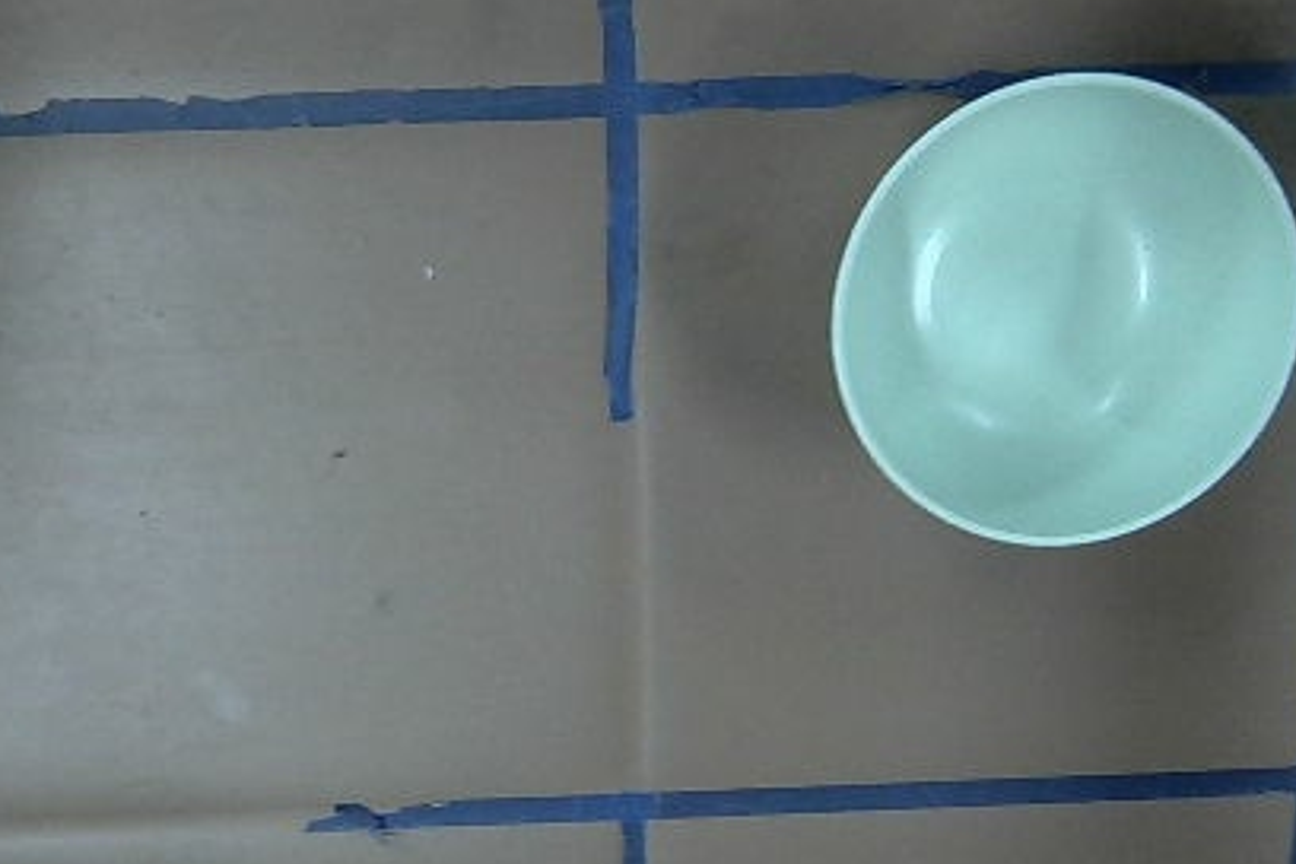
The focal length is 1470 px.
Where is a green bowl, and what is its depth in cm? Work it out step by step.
Location: (1072, 290)
Edges: (1068, 74), (1068, 544)
Size in pixels = 544 - 74 = 470 px
True size: about 13.5 cm
Distance from the camera = focal length * true size / size in pixels = 1470 * 13.5 / 470 = 42.2 cm
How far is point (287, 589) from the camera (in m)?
0.485
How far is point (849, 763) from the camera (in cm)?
50.5
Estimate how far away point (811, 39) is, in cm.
44.7
